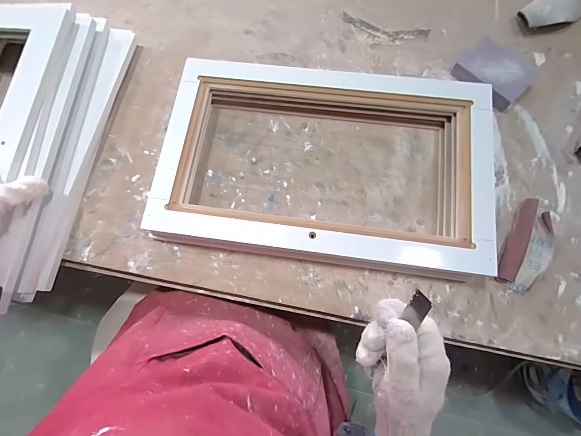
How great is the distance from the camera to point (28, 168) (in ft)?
1.239

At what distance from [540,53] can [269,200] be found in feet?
1.581

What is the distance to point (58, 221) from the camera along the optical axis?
1.347 ft

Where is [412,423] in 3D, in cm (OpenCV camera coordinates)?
(10.5, 17.7, 25.9)

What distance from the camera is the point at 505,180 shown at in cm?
41.7

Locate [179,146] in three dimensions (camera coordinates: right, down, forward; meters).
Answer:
(-0.147, -0.095, 0.399)

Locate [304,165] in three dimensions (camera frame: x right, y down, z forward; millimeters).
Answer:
(20, -76, 437)

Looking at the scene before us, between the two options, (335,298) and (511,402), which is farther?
(511,402)

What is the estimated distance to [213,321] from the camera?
355 millimetres

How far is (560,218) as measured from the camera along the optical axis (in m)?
0.401

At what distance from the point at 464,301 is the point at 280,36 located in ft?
1.600

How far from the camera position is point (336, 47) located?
0.492 meters

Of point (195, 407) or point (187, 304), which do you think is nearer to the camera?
point (195, 407)

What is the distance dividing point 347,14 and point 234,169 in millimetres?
332

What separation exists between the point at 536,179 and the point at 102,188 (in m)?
0.617

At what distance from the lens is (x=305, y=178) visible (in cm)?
43.2

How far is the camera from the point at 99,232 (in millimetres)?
424

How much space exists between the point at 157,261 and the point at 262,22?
0.426 m

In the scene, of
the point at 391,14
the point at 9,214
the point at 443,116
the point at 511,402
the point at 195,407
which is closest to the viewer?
the point at 195,407

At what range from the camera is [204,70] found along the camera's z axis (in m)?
0.433

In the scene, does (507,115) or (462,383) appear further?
(462,383)

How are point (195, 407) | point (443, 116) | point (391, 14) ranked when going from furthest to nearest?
point (391, 14)
point (443, 116)
point (195, 407)

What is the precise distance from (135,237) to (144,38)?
0.343 meters
